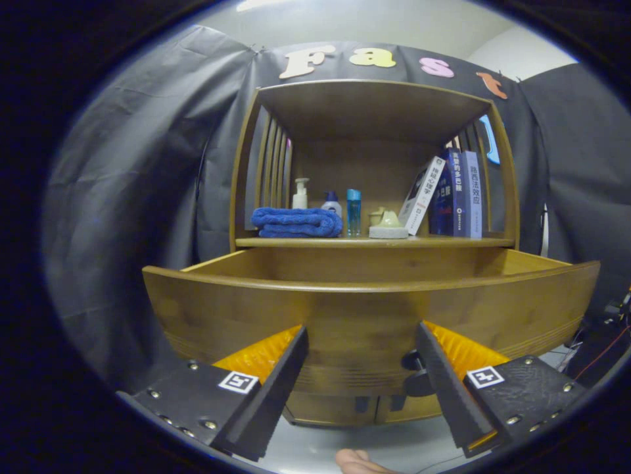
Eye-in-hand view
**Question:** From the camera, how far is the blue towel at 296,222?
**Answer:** 40.5 centimeters

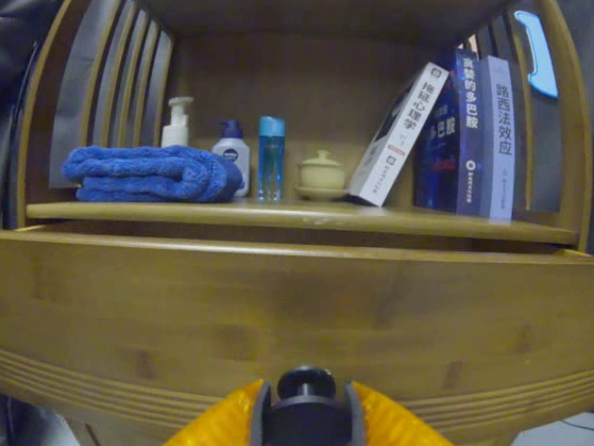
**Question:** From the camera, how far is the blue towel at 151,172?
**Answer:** 30.8 centimeters

